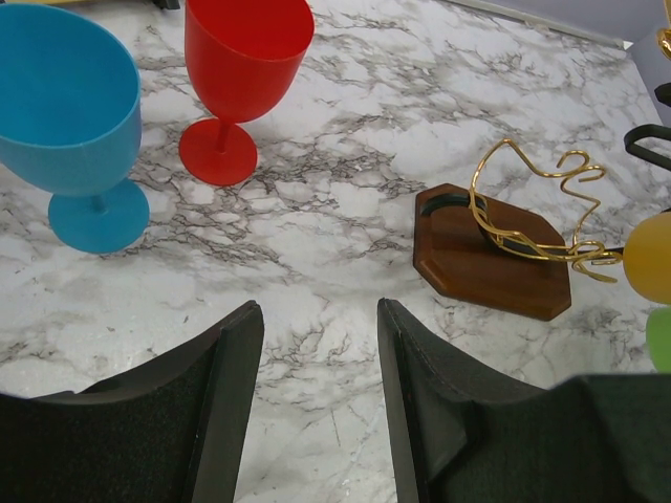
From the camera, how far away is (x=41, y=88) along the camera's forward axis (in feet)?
0.780

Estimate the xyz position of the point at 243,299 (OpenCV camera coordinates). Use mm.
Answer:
(-84, 37, 362)

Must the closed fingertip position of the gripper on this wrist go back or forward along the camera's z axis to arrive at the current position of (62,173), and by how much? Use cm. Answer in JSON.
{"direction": "forward", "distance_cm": 6.3}

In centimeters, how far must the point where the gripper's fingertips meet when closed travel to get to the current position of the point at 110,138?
14.2

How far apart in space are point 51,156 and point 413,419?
20.7cm

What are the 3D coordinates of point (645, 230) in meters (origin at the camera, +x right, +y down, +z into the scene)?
(0.258, -0.023, 0.342)

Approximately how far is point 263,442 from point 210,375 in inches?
10.81

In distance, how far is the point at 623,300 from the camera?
54.3 cm

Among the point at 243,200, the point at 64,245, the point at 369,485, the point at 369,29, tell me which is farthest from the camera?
the point at 369,29

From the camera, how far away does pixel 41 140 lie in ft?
0.853

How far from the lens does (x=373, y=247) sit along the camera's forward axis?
1.406 feet

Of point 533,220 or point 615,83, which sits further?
point 615,83

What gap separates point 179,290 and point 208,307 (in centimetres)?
2.7

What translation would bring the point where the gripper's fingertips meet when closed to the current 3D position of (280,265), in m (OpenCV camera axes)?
(-0.048, -0.010, 0.237)

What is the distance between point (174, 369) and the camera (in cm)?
8.3

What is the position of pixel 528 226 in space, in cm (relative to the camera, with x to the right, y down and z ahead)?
(23.3, -3.7, 50.4)

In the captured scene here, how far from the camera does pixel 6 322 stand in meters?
0.295

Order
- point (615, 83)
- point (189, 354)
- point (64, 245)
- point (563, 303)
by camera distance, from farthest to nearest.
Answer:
point (615, 83), point (563, 303), point (64, 245), point (189, 354)

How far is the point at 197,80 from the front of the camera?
0.278 meters

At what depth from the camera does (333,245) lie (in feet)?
1.355

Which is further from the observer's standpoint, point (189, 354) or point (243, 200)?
point (243, 200)

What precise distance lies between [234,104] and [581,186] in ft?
1.721

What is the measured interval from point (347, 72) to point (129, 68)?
0.332m

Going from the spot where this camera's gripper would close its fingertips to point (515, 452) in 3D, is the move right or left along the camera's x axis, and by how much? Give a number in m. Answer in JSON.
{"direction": "right", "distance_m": 0.027}

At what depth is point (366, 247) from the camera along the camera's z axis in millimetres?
426

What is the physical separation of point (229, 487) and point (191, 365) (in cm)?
3.8

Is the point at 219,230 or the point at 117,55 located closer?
the point at 117,55
